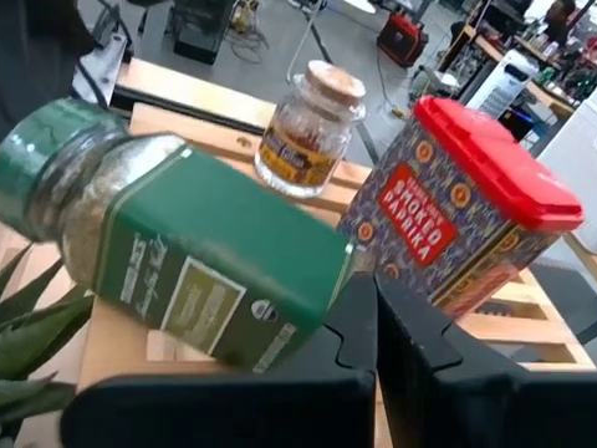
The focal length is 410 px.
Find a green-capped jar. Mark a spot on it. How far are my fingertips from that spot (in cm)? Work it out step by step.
Where the fingertips would meet: at (369, 290), depth ≈ 10.9 cm
Green-capped jar: at (146, 207), depth ≈ 10.1 cm
Forward = object depth − fingertip depth = 10.1 − 10.9 = -0.8 cm
Right of the fingertips ≈ -5.7 cm
Down from the fingertips ≈ -2.2 cm
Total distance = √(forward² + right² + down²) = √((-0.8)² + (-5.7)² + (-2.2)²) = 6.2 cm
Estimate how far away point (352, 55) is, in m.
3.602
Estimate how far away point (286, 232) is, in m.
0.117
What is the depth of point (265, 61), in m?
2.635
